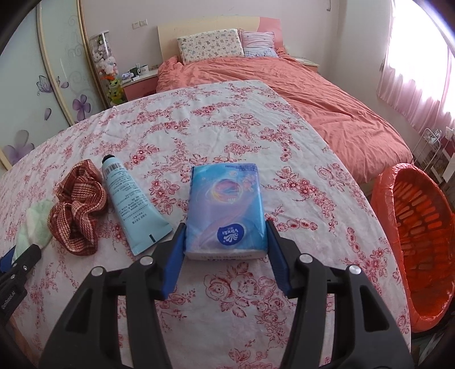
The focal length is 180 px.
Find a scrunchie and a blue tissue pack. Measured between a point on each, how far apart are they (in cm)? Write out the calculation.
Scrunchie: pixel (81, 194), depth ≈ 11.9 cm
Blue tissue pack: pixel (226, 222), depth ≈ 10.8 cm
Offset across the image ≈ 13.3 cm
Depth offset = 11.9 - 10.8 = 1.1 cm
Total distance = √(offset across the image² + depth offset²) = √(13.3² + 1.1²) = 13.3 cm
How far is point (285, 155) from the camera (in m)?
0.176
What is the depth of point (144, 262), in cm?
7.0
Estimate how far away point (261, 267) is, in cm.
10.9
